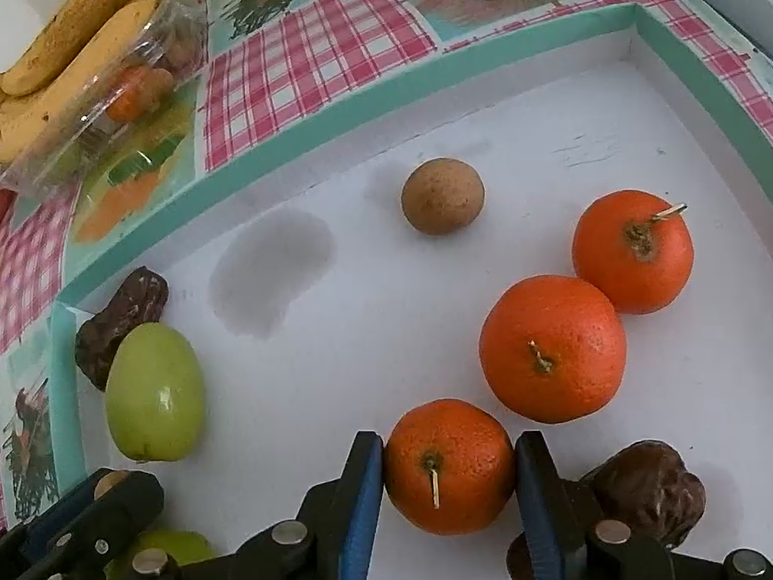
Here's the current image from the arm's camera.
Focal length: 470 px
If a cloth is pulled across the picture starting from the left edge, which gets covered first: the orange at pixel (553, 347) or the smooth green fruit at pixel (153, 391)? Answer in JSON. -> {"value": "the smooth green fruit"}
If you read the photo like a line of English text, does the wrinkly dark fruit at pixel (140, 299) come after or before the middle? Answer in JSON. -> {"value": "before"}
Assuming identical actual sizes, which would cover more pixels: the orange at pixel (553, 347) or the wrinkly dark fruit at pixel (140, 299)? Answer in JSON. -> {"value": "the orange"}
After flipping this image so left swaps with right, is the wrinkly dark fruit at pixel (140, 299) on the right or left? Answer in JSON. -> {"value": "right"}
